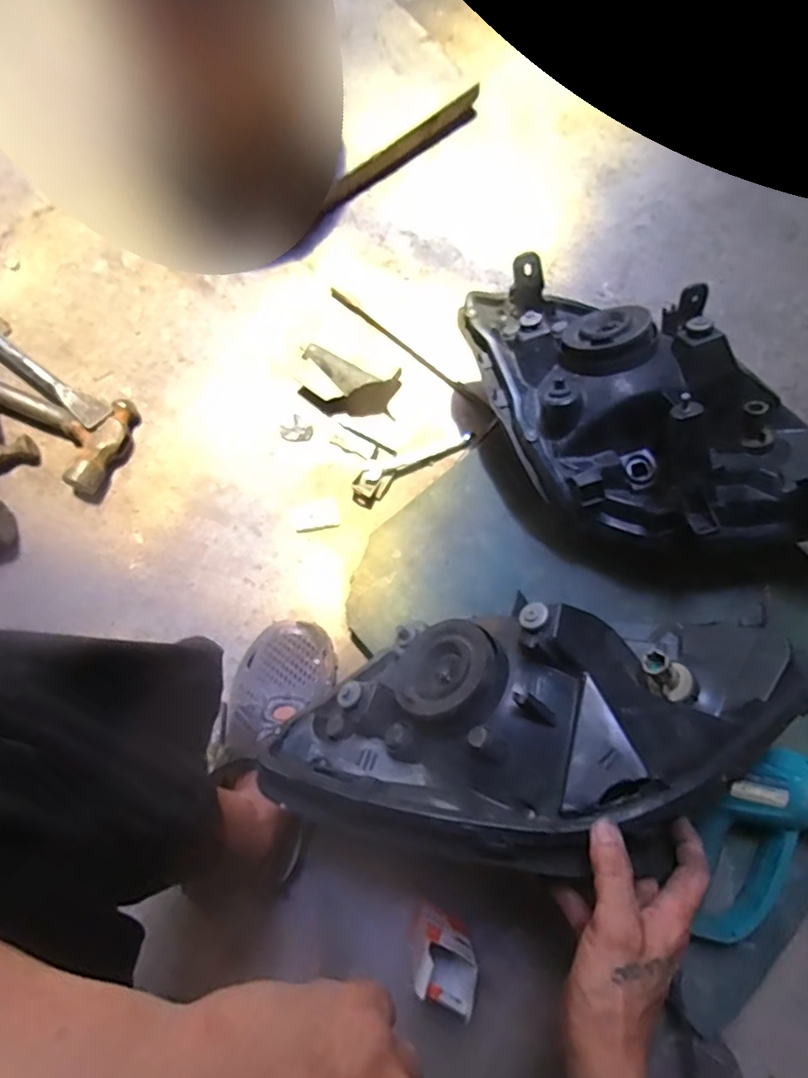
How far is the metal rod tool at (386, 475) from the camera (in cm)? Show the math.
Edge pixels: (355, 503), (470, 433)
True size across the view ~ 16.8 cm
Apparent size = sqrt((470 - 355)**2 + (503 - 433)**2) = 135 px
Focal length ~ 580 px
Depth = focal length * true size / apparent size = 580 * 16.8 / 135 = 72.2 cm
